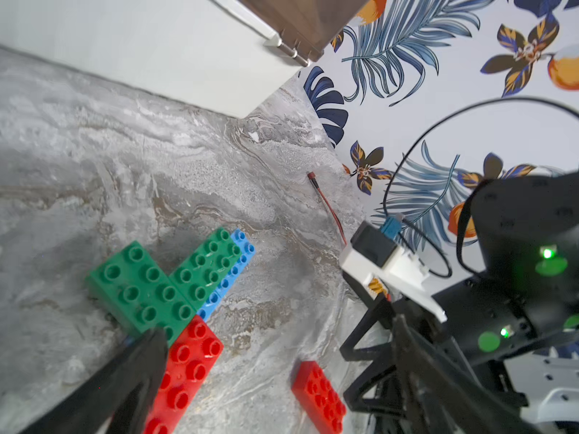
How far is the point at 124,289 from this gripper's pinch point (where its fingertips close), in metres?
0.10

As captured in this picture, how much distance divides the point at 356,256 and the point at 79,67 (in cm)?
28.9

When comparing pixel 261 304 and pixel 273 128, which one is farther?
pixel 273 128

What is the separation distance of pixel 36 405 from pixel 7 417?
10mm

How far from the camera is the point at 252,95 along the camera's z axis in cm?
30.2

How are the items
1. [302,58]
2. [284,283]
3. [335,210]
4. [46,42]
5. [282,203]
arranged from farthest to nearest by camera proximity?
1. [335,210]
2. [282,203]
3. [284,283]
4. [302,58]
5. [46,42]

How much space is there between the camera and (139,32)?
18.1 centimetres

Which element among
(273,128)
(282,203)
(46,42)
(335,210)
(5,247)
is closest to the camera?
(5,247)

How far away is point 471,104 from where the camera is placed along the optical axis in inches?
20.07

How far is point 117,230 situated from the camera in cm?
18.6

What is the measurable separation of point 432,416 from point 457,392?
22 millimetres

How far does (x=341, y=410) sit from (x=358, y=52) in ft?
2.20

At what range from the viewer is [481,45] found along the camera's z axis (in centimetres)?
47.7

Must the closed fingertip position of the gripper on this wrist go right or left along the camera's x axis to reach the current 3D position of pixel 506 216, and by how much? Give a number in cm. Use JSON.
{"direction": "right", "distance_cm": 15.7}

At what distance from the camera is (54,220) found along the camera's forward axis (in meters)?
0.16

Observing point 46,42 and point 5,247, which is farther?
point 46,42

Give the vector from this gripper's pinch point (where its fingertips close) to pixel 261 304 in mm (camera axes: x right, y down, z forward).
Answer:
(-28, 43, 171)

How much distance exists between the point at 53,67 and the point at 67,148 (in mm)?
73

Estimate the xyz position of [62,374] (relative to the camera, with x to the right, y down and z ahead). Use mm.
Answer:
(-133, 86, 140)

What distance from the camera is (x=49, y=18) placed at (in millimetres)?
154

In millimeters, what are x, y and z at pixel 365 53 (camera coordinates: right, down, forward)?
(185, -375, 585)

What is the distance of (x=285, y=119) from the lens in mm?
473

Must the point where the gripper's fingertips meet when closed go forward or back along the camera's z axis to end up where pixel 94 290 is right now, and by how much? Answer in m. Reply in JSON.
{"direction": "forward", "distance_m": 0.046}

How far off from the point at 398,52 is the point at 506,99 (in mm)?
231

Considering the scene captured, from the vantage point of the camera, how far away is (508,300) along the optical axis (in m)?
0.20

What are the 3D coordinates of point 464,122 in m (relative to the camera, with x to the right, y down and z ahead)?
(0.372, -0.190, 0.524)

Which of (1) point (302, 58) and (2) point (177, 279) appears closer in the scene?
(2) point (177, 279)
